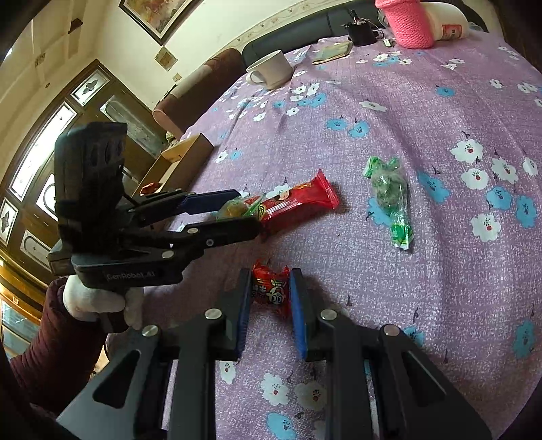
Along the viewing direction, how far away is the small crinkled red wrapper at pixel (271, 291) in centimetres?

about 11.1 cm

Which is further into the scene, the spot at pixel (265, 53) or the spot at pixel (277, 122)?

the spot at pixel (265, 53)

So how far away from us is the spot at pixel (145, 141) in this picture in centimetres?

about 269.2 cm

